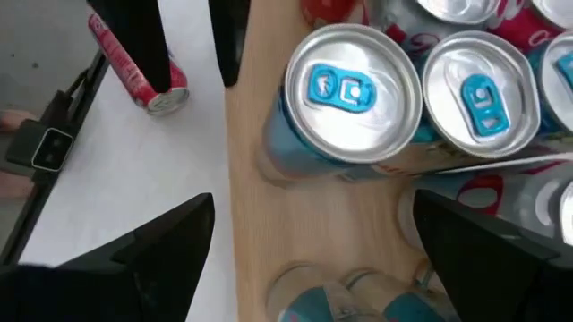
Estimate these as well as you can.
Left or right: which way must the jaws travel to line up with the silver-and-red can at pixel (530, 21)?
right
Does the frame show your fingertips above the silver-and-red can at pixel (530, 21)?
no
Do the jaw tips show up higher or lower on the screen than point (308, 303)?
higher
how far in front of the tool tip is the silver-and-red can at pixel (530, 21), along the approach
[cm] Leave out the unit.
6.4
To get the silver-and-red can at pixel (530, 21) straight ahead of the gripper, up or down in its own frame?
up
